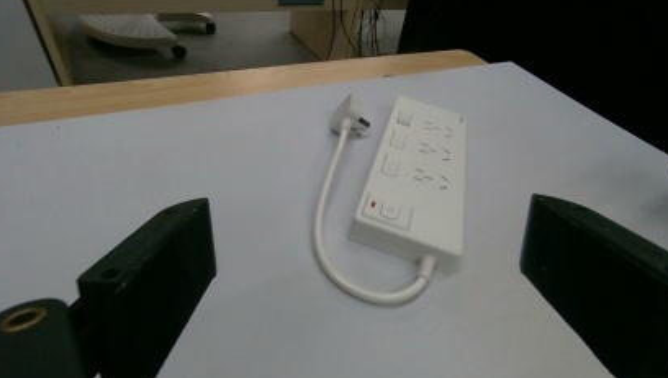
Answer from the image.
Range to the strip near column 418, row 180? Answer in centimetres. 31.4
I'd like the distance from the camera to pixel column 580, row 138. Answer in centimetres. 48.1
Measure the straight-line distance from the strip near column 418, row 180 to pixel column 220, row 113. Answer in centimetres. 21.6
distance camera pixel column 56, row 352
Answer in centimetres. 4.9
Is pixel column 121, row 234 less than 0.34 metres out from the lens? yes
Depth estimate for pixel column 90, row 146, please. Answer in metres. 0.308
